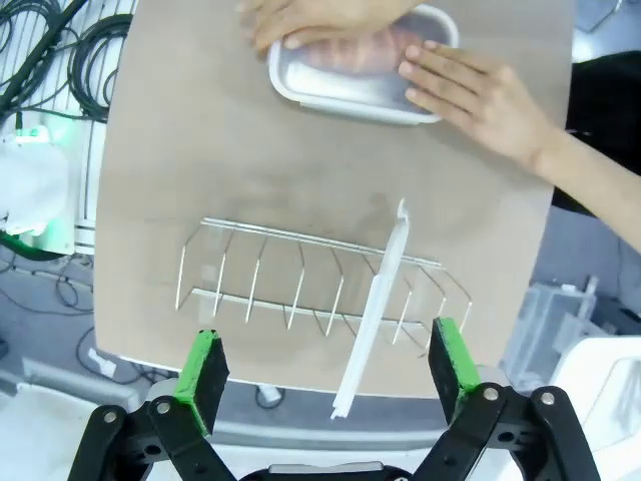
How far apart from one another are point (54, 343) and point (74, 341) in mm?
127

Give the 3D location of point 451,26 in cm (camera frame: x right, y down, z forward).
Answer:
(14.0, -23.9, 32.2)

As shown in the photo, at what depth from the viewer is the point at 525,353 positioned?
5.052ft

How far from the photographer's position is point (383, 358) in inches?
19.05

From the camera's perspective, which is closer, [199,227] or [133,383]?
[199,227]

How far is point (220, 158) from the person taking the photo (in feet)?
1.288

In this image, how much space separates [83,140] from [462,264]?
1.985 ft

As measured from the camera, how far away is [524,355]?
1.540 metres

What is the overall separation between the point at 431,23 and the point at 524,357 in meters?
1.686

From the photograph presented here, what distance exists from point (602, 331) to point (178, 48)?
2.070 meters

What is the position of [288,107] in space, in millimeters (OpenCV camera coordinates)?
(-35, -159, 387)

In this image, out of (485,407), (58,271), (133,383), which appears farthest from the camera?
(133,383)

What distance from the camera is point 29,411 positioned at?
1.138 meters

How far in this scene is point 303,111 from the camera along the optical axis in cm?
39.0

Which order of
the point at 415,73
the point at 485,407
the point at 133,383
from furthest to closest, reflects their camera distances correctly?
the point at 133,383
the point at 415,73
the point at 485,407

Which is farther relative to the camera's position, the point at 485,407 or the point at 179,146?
the point at 179,146

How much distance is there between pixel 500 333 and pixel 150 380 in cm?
143.8

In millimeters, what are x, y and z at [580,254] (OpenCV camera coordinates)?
(1331, 22, 1536)

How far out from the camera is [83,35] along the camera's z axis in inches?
17.06

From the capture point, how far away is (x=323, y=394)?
5.155 ft

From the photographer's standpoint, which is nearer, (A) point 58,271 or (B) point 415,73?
(B) point 415,73

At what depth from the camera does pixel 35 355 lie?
131.3 cm

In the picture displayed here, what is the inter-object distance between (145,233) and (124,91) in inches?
6.85
